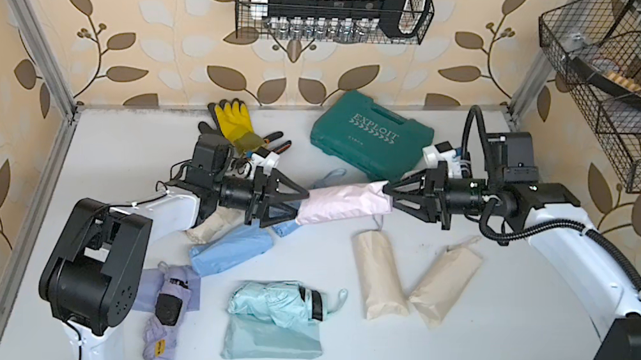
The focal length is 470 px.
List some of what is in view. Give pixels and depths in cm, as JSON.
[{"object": "tool in right basket", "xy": [613, 84], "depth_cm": 75.4}, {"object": "black socket set holder", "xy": [397, 5], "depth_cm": 85.3}]
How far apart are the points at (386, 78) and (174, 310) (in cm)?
75.3
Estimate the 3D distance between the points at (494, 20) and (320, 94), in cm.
43.5
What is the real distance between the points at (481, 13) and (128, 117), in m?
0.89
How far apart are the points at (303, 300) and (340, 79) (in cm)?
58.6
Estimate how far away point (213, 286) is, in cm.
92.5
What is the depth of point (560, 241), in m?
0.55
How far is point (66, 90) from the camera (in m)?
1.22
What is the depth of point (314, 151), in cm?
113.4
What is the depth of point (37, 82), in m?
1.13
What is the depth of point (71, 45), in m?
1.11
